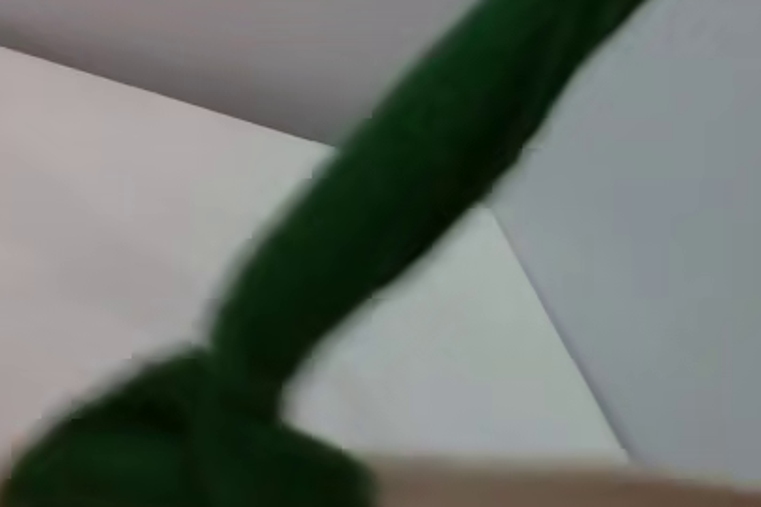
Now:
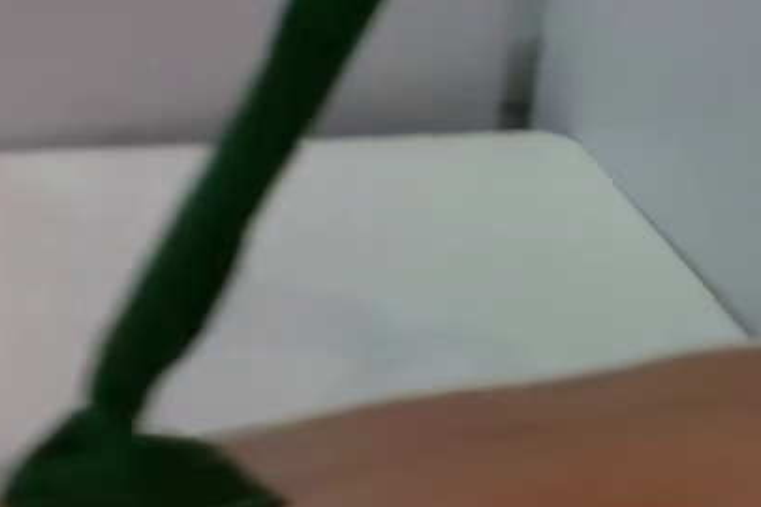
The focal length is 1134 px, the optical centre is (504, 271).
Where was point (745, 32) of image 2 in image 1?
[724, 142]
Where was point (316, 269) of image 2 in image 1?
[182, 229]
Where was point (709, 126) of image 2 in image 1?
[648, 223]
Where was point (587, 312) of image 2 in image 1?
[466, 375]
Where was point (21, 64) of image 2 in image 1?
out of view
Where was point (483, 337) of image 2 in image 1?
[353, 367]
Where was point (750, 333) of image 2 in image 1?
[625, 451]
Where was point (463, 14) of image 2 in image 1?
[415, 14]
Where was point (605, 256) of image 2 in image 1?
[495, 319]
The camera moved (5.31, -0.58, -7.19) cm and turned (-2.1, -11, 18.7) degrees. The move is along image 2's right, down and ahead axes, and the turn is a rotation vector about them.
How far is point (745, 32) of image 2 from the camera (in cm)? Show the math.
Match in image 1: (724, 142)
Lens distortion: small
Corrected for the turn = (724, 142) rotated by (2.1, 11, -18.7) degrees = (895, -12)
Parallax in x = 895 − 745 = 150 px
Pixels from centre = 895 − 504 = 391 px
Depth = (focal length × move right − pixels from centre × move ahead) / parallax = (1134 × 5.31 − 391 × (-7.19)) / 150 = (6021.54 − (-2811.29)) / 150 = 8832.83 / 150 = 58.9 cm
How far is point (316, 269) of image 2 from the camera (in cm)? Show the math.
Match in image 1: (182, 229)
Lens distortion: small
Corrected for the turn = (182, 229) rotated by (2.1, 11, -18.7) degrees = (401, 258)
Parallax in x = 401 − 316 = 85 px
Pixels from centre = 401 − 504 = -103 px
Depth = (focal length × move right − pixels from centre × move ahead) / parallax = (1134 × 5.31 − (-103) × (-7.19)) / 85 = (6021.54 − 740.57) / 85 = 5280.97 / 85 = 62.1 cm
